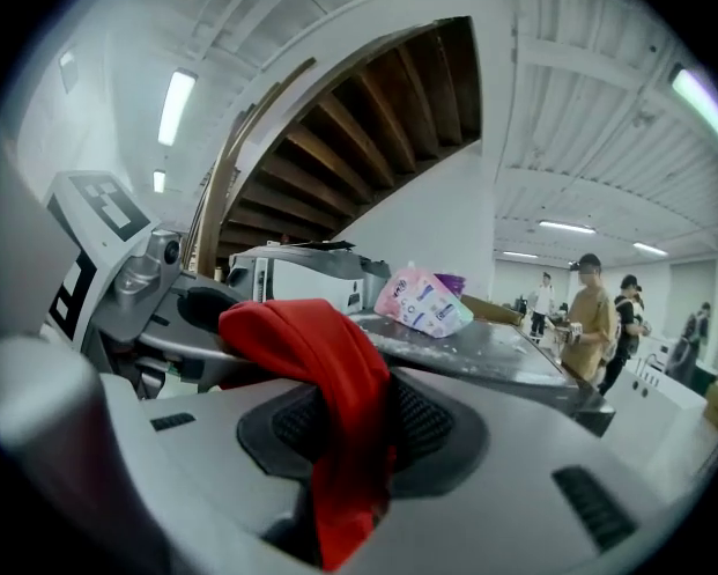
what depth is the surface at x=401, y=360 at 1.0 feet.
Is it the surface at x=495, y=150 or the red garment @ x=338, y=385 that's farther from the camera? The surface at x=495, y=150.
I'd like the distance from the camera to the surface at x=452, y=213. 4.8 feet.
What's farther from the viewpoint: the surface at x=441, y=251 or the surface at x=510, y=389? The surface at x=441, y=251.
